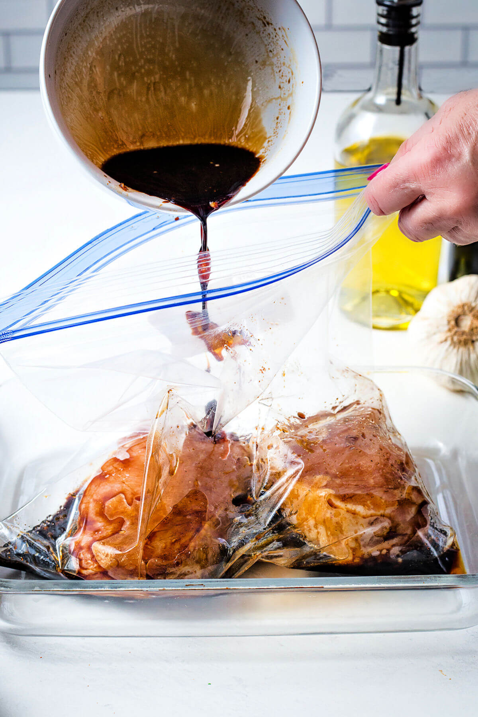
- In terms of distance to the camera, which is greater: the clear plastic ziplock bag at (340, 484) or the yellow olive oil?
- the yellow olive oil
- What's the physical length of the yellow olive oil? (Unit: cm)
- 14.3 cm
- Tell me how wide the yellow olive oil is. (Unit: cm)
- 6.8 cm
